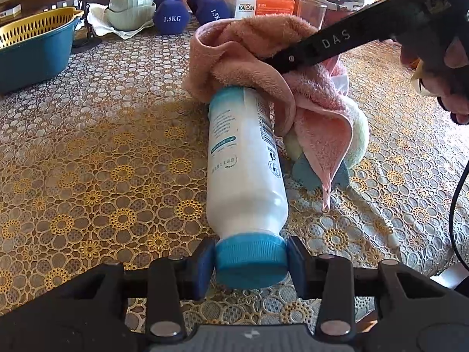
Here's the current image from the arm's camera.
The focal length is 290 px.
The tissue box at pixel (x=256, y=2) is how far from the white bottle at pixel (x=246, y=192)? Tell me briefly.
Around 464 mm, point to point.

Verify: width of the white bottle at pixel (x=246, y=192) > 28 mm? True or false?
true

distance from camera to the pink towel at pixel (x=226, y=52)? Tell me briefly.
Looks like 219 mm.

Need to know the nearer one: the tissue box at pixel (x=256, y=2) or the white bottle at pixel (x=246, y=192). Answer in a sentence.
The white bottle is closest.

